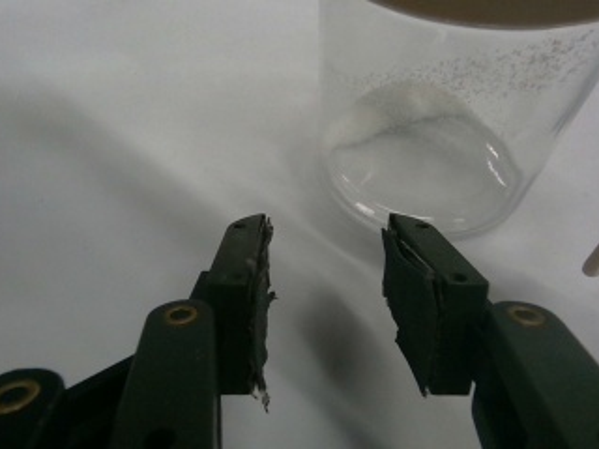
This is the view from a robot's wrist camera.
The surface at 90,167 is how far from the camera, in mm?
169 mm
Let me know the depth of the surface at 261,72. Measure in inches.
8.1 in
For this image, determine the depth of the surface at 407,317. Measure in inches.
3.3 in
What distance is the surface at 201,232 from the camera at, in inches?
5.9 in
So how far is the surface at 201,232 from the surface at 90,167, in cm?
6.2 cm
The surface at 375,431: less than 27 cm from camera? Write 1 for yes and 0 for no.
1
